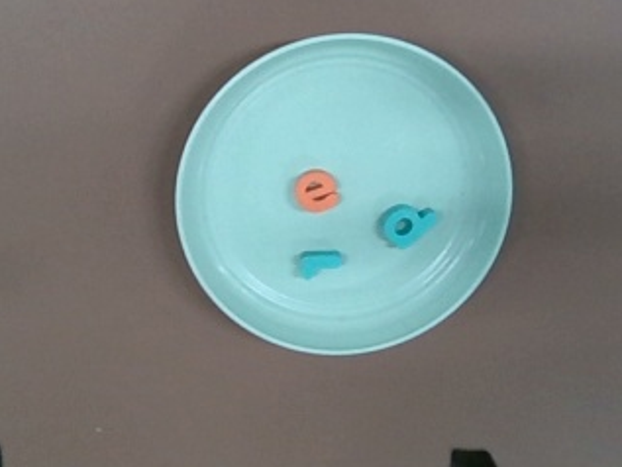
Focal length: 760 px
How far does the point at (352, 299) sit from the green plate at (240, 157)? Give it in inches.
About 4.6 in.
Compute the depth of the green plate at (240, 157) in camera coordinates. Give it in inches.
About 17.7 in.
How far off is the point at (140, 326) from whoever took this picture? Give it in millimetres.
About 489 mm.
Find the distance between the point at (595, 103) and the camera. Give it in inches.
About 18.2 in.
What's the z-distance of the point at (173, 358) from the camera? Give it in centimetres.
About 49.9 cm.
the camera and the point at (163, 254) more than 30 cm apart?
Yes.
